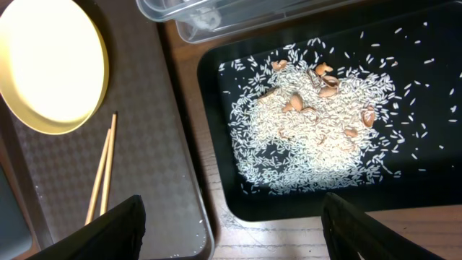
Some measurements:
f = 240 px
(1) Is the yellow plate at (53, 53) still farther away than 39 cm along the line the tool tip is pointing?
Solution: no
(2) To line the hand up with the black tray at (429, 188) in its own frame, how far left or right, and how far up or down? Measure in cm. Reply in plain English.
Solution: In the gripper frame, pointing the fingers straight at the black tray at (429, 188) calls for a shift of 20 cm to the right and 8 cm down.
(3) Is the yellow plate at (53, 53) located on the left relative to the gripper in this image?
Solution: yes
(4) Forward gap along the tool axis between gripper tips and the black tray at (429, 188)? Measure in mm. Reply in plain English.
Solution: The remaining forward travel before the fingers are even with the black tray at (429, 188) is 116 mm.
